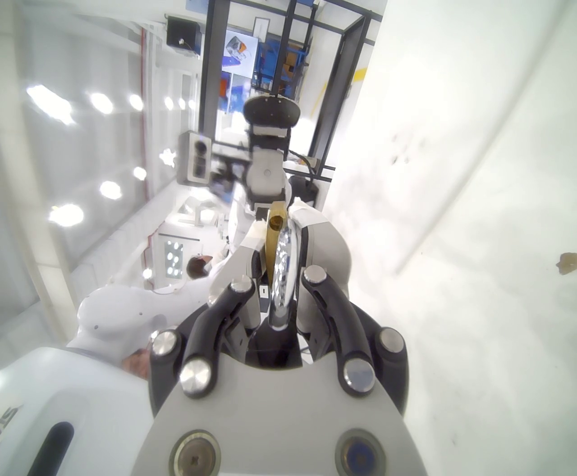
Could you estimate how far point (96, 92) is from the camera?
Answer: 344.4 centimeters
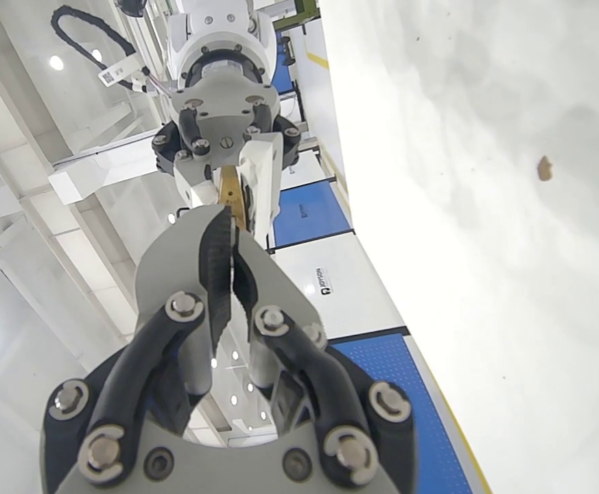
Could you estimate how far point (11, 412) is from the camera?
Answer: 248.1 centimeters
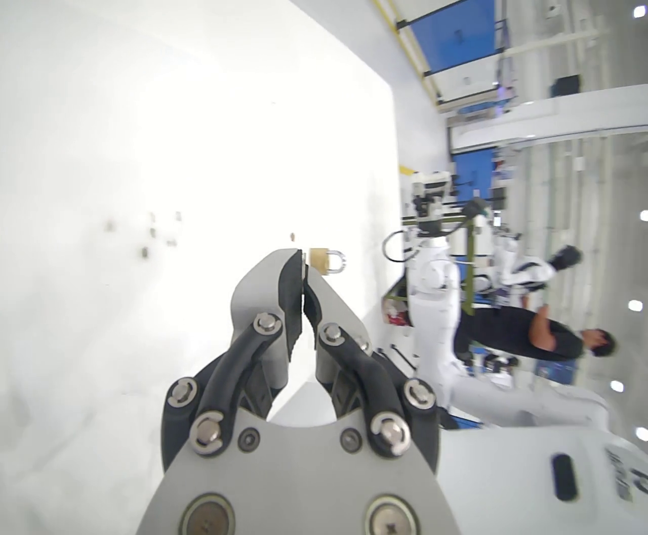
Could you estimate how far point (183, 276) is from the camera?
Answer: 23.3 centimeters
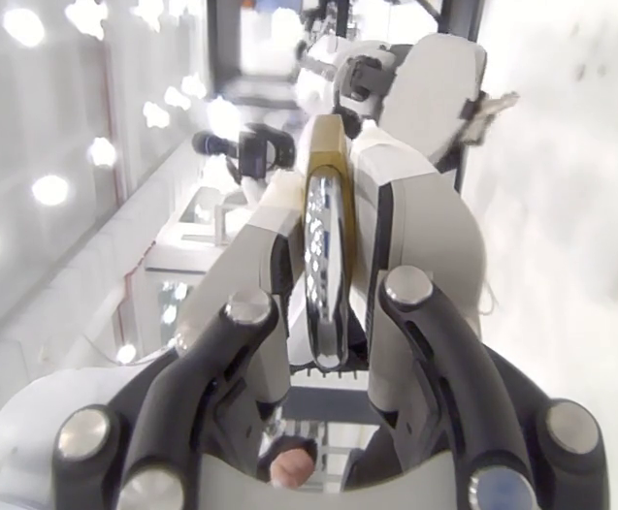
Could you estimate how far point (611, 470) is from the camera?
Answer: 26.5 centimeters
